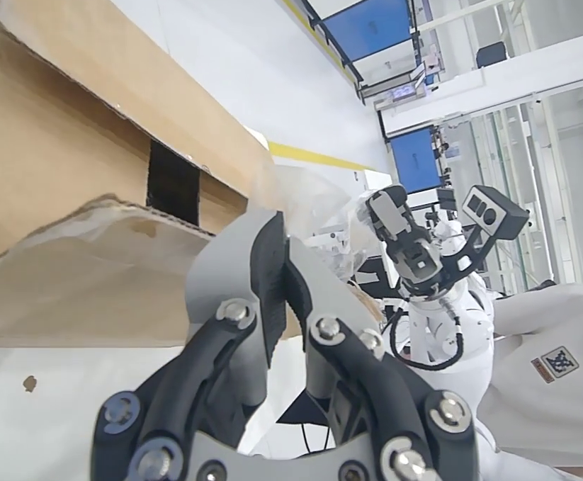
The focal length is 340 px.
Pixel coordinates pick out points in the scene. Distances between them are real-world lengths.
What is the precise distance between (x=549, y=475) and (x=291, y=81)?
9.491ft

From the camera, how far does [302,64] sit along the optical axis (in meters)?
3.134

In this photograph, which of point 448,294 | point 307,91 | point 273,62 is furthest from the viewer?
point 307,91

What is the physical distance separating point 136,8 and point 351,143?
3471 millimetres

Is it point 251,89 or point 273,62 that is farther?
point 273,62

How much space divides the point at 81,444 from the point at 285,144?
7.587 feet

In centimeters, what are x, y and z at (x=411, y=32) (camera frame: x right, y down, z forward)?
(155.6, -270.4, 431.5)

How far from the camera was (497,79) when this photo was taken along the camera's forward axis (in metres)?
6.071

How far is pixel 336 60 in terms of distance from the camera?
177.00 inches

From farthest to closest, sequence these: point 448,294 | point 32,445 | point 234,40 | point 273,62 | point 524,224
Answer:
point 273,62 → point 234,40 → point 448,294 → point 524,224 → point 32,445

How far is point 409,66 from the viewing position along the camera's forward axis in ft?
18.156

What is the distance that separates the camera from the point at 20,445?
0.276 metres

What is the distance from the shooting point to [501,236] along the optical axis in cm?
35.4

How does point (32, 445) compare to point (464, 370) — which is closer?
point (32, 445)

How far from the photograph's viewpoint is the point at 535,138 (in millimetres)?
6925

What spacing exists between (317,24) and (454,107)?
4.059 metres

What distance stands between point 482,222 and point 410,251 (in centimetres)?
8.7

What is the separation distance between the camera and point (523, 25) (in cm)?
645.5

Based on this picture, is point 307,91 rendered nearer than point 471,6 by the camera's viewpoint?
Yes

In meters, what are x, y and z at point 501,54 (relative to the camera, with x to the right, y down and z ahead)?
(3.961, -3.519, 6.246)

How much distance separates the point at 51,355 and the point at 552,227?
28.816 feet

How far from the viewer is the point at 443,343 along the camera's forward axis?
456 millimetres

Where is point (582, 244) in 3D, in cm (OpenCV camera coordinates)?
(629.0, 9.8, 714.4)
